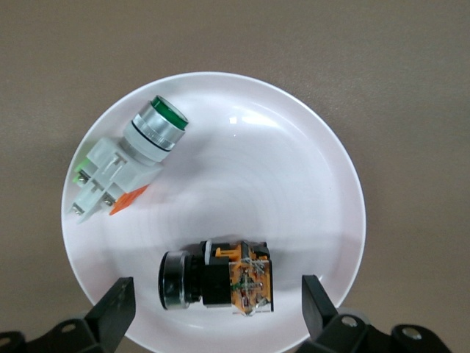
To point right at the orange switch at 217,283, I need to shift one millimetre left and three millimetres down.
